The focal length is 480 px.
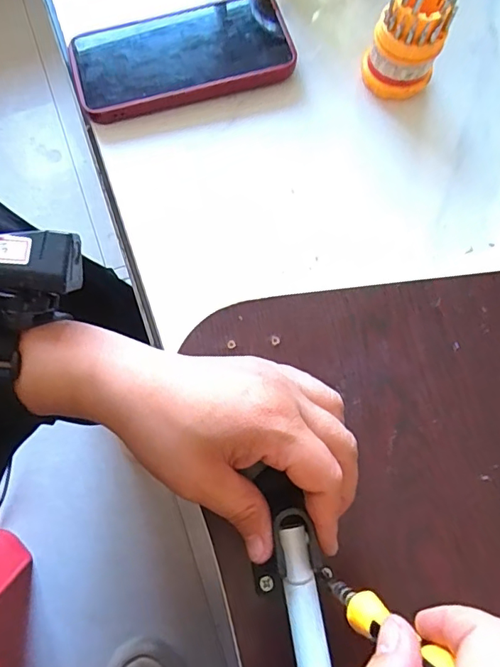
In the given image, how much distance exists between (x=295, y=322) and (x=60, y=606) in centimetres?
62.0

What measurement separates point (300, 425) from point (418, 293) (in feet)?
0.45

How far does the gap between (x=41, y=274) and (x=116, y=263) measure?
0.62 meters

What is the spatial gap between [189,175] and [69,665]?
0.67 meters

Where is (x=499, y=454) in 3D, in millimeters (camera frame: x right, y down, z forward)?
(142, 69, 286)

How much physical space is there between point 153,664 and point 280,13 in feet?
2.41

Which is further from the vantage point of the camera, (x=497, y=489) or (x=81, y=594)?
(x=81, y=594)

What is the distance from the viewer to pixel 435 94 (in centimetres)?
37.2

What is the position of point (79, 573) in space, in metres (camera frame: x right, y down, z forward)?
(-0.244, 0.341, 0.688)

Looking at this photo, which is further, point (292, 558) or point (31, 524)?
point (31, 524)

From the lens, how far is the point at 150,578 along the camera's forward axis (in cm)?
68.6

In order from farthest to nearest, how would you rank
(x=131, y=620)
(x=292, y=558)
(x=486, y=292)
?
(x=131, y=620) > (x=486, y=292) > (x=292, y=558)

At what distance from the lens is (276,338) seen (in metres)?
0.29

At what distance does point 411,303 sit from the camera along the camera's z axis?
1.017ft

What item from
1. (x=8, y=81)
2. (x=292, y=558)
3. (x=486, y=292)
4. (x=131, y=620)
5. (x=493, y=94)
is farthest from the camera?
(x=8, y=81)

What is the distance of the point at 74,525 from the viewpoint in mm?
695

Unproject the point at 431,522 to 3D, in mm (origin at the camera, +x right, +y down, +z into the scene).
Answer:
(99, 103, 274)

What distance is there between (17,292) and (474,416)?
0.846 ft

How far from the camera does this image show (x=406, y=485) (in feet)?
0.92

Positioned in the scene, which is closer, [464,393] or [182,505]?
[464,393]

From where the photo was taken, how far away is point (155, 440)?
0.726ft

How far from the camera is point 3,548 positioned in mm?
619

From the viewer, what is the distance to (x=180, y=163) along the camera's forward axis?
1.239ft
